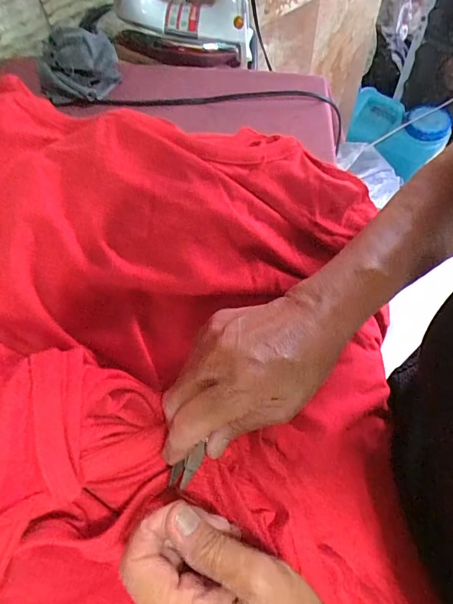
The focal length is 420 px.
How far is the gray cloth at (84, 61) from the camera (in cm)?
52.7
